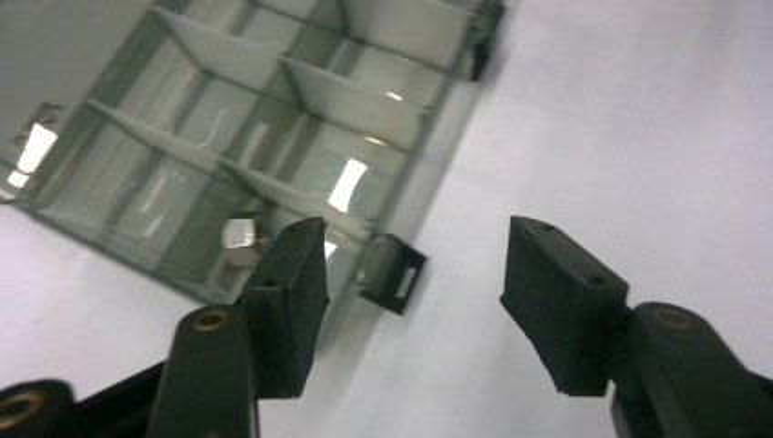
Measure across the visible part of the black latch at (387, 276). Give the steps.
Real size: about 2.6 cm
Edge pixels: (376, 303), (402, 241)
Size in the image = sqrt((402 - 376)^2 + (303 - 241)^2) = 67 px
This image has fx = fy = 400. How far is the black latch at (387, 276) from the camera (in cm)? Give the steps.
Distance = focal length * real size / size in the image = 400 * 2.6 / 67 = 15.5 cm
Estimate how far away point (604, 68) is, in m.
0.199
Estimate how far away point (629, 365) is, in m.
0.066
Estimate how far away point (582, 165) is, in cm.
18.6
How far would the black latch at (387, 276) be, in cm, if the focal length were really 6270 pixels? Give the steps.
Distance = focal length * real size / size in the image = 6270 * 2.6 / 67 = 243.3 cm
